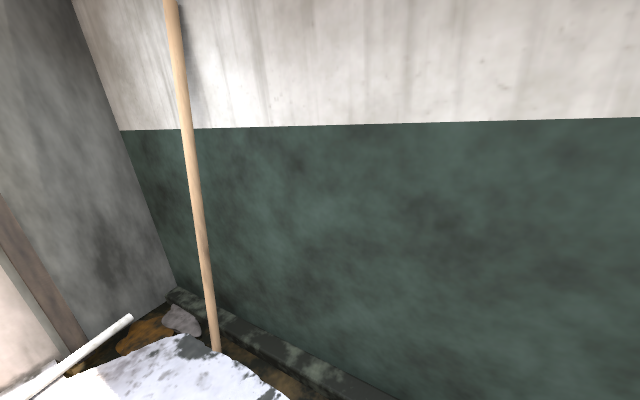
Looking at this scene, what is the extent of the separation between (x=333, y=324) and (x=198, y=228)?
591 mm

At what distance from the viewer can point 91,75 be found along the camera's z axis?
3.486ft

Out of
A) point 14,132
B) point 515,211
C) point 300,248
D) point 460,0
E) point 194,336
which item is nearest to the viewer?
point 460,0

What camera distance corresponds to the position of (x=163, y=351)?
1089 mm

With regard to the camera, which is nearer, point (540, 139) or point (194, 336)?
point (540, 139)

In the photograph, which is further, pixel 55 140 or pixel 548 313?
pixel 55 140

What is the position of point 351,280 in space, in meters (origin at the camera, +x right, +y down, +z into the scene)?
(0.096, 0.246, 0.765)

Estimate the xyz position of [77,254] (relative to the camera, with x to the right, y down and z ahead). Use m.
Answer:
(-1.076, 0.242, 1.109)

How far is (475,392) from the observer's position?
0.683 m

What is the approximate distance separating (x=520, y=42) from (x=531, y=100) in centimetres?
9.2

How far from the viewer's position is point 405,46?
1.554ft

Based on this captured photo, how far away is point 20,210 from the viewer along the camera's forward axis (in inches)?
37.53

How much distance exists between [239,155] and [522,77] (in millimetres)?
722

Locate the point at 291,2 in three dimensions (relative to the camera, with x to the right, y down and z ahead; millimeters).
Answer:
(-63, -436, 552)

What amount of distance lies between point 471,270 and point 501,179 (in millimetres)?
219

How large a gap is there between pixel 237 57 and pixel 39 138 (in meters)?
0.920

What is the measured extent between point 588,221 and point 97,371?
5.393 ft

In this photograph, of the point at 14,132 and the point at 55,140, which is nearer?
the point at 14,132

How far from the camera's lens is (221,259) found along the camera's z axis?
1124 millimetres

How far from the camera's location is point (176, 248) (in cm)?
132.4

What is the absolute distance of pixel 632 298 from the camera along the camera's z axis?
1.439 ft

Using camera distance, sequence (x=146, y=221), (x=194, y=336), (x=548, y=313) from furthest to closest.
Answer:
(x=146, y=221) → (x=194, y=336) → (x=548, y=313)

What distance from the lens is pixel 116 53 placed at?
3.140 ft
